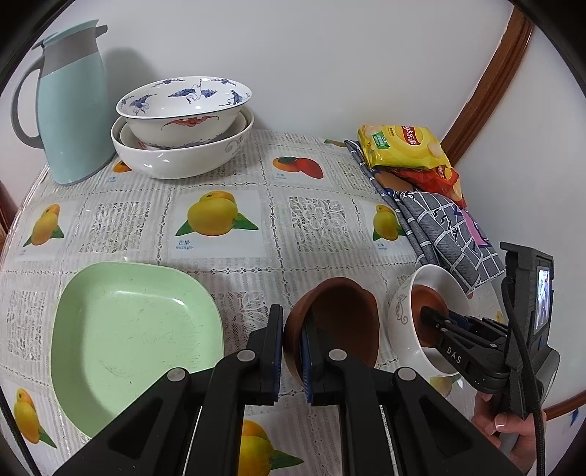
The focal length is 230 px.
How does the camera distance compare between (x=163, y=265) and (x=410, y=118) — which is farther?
(x=410, y=118)

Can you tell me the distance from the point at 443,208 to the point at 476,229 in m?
0.13

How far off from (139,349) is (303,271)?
17.3 cm

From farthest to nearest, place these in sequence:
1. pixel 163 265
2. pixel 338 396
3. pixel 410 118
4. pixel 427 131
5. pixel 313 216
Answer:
pixel 410 118, pixel 427 131, pixel 313 216, pixel 163 265, pixel 338 396

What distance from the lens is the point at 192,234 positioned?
0.21 metres

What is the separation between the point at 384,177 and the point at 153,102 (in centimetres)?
41.5

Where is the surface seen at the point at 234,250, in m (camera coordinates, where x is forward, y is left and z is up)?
(0.220, 0.055, 0.004)

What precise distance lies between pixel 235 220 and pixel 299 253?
0.08 m

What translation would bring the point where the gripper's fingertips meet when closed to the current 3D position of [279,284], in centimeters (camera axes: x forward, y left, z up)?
(8.6, 1.0, 0.6)

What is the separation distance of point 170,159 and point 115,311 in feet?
0.51

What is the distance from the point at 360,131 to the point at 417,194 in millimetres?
178

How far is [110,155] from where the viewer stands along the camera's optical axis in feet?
0.79

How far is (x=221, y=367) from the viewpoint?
0.07 meters

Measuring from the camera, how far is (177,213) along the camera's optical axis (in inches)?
8.72

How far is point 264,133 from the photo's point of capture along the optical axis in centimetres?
37.1

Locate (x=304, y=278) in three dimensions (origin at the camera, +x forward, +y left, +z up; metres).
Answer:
(0.229, -0.016, -0.024)

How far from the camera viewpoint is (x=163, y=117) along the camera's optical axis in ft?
0.54

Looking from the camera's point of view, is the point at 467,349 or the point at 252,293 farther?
the point at 252,293

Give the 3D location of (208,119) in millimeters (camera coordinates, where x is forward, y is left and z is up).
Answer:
(193, 84, 140)

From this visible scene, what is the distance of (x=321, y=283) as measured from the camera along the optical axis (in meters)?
0.12

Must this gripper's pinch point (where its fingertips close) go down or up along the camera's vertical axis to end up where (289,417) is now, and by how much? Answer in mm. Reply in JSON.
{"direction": "down", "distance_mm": 100}

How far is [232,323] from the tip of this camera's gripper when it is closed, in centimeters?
7.6

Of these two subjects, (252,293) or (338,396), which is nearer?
(338,396)

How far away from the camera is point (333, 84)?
33.2 centimetres

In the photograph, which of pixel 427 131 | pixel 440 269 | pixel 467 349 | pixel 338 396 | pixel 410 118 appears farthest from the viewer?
pixel 410 118

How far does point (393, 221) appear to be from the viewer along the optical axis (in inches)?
12.68

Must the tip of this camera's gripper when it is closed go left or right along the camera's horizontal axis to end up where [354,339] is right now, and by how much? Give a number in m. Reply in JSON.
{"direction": "right", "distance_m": 0.039}
